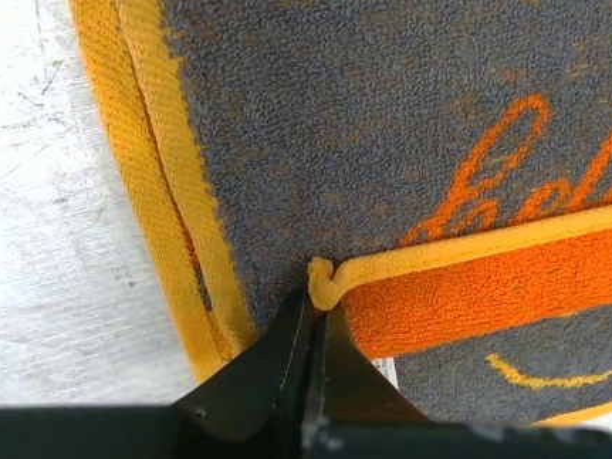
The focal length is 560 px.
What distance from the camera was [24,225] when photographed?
0.417 feet

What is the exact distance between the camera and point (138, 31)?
4.36 inches

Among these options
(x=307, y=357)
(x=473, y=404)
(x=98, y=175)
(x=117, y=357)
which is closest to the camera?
(x=307, y=357)

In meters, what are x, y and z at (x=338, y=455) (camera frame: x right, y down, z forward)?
(0.002, 0.013, 0.031)

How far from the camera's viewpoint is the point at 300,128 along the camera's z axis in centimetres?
12.6

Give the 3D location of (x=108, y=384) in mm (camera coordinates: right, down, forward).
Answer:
(-54, 42, 153)

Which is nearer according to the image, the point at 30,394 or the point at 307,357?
the point at 307,357

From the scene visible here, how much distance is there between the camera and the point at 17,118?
0.12 m

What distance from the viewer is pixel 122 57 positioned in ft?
0.37

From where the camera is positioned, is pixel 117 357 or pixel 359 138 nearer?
pixel 359 138

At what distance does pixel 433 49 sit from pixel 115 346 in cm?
10.8

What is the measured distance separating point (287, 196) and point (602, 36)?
0.272ft

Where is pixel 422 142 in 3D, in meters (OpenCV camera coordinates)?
(0.028, -0.021, 0.133)

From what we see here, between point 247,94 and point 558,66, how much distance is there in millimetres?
73

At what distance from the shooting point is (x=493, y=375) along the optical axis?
17.7cm

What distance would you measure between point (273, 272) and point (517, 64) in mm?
76

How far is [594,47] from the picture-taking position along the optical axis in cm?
12.8

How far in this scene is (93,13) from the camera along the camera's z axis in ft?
0.35

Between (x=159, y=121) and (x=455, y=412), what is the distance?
132 mm

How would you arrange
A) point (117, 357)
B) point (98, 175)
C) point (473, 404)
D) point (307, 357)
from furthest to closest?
point (473, 404)
point (117, 357)
point (98, 175)
point (307, 357)

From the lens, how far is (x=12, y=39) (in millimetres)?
109

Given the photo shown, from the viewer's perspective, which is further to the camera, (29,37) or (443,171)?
(443,171)

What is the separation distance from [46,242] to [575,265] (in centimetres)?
14.1
